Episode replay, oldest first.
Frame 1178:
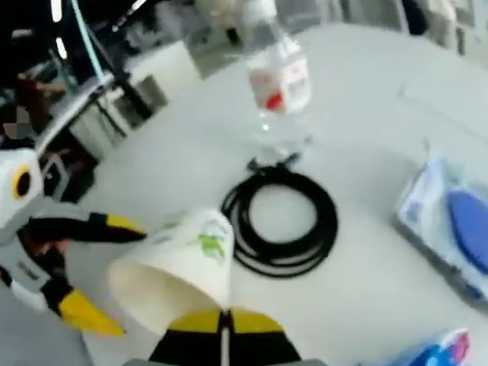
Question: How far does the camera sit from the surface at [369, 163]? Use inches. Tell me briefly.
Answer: Depth: 8.6 inches.

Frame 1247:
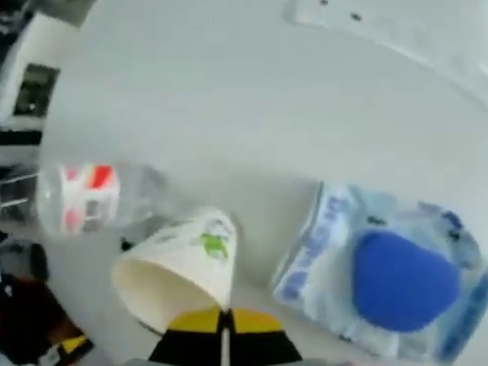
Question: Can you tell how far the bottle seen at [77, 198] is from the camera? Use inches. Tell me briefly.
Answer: I'd say 4.4 inches.

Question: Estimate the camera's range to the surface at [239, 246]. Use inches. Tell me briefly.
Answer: Roughly 6.8 inches.

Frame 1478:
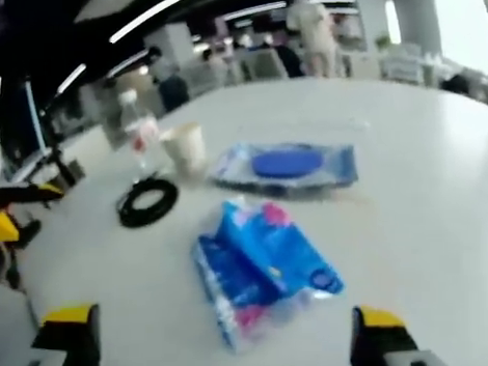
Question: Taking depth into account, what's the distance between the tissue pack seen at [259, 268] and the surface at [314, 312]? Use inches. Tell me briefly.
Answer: About 2.4 inches, straight-line.

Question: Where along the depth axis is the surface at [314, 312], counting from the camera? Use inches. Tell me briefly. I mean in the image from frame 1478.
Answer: About 5.9 inches.

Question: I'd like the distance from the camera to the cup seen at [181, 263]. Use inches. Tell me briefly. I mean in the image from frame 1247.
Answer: The cup seen at [181, 263] sits about 3.7 inches away.

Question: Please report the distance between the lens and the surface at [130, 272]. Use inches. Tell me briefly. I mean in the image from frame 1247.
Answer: 4.2 inches or so.

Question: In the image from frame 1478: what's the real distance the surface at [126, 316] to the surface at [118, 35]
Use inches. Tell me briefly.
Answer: About 232.1 inches, straight-line.

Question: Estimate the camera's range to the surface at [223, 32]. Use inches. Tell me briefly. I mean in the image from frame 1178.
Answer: It's 150.3 inches away.

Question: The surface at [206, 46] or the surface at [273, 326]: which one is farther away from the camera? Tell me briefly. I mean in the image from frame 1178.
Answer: the surface at [206, 46]

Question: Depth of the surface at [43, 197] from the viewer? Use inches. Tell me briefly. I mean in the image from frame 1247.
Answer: Somewhere near 3.5 inches.

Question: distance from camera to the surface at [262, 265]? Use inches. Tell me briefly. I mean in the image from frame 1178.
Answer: Close to 7.1 inches.

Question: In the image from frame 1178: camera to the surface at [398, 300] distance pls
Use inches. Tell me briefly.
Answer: Estimated at 4.9 inches.

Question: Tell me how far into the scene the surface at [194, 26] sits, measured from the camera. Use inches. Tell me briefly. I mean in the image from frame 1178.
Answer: About 145.3 inches.

